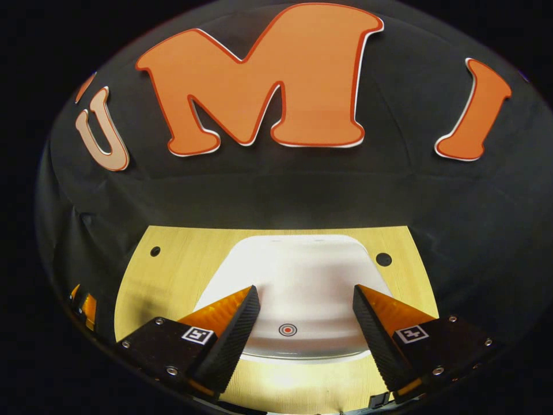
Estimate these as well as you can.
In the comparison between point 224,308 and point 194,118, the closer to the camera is point 224,308.
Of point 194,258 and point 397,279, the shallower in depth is point 397,279.
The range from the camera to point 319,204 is 16.7 in.
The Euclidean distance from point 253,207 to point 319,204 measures 6.3 in.
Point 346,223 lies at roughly 19.6 in from the camera.
